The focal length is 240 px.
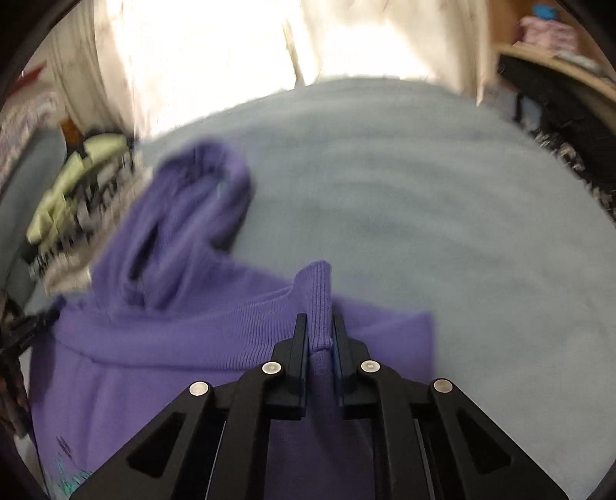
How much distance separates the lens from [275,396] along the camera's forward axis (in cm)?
7.2

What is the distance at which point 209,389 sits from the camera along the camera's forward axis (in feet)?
0.227

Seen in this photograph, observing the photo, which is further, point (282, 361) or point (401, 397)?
point (282, 361)

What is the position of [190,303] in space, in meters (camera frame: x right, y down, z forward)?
(-0.105, 0.038, 0.183)

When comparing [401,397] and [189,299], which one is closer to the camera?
[401,397]

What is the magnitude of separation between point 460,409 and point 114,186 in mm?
585

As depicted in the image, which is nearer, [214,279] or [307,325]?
[307,325]

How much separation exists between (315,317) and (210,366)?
8.2cm

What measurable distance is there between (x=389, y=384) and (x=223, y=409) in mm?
58

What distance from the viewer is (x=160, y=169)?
32.3 cm

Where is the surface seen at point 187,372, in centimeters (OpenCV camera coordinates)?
(-8.8, 7.9, 13.6)

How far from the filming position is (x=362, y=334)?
13.7 centimetres

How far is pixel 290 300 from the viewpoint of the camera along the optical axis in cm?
15.2

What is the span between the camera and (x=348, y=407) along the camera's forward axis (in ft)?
0.224

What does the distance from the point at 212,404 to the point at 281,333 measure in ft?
0.249

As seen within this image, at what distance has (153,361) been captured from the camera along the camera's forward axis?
14.1 centimetres

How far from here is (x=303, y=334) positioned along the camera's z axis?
0.105 metres
